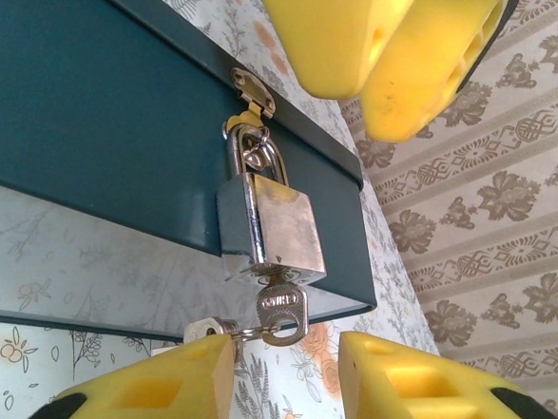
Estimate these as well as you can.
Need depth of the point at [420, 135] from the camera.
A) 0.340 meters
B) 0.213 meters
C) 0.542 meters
C
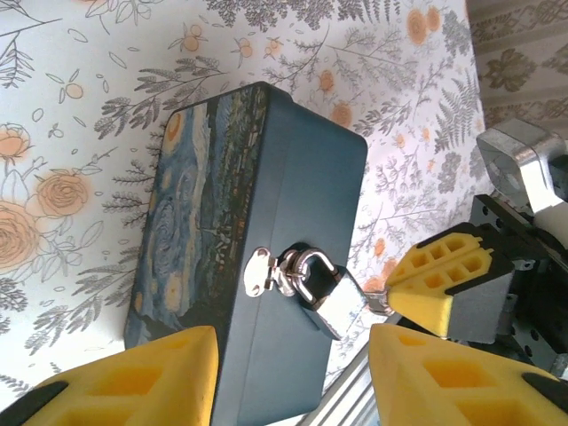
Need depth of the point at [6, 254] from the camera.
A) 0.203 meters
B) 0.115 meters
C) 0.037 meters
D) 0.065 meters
A
